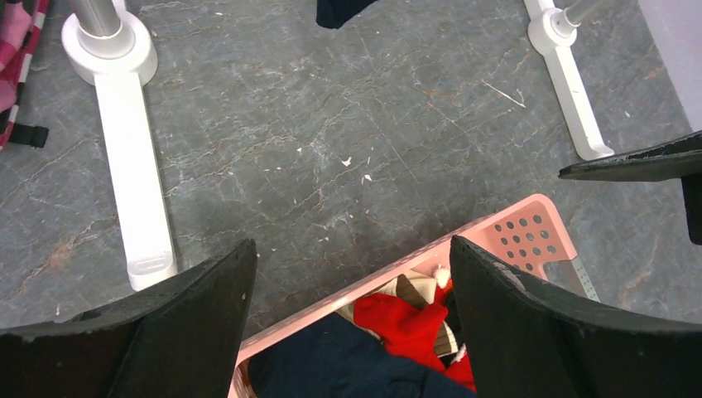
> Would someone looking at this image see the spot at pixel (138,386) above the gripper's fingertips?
No
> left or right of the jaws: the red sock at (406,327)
Right
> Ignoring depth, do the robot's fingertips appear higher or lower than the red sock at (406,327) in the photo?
Higher
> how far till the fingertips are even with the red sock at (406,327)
0.7 inches
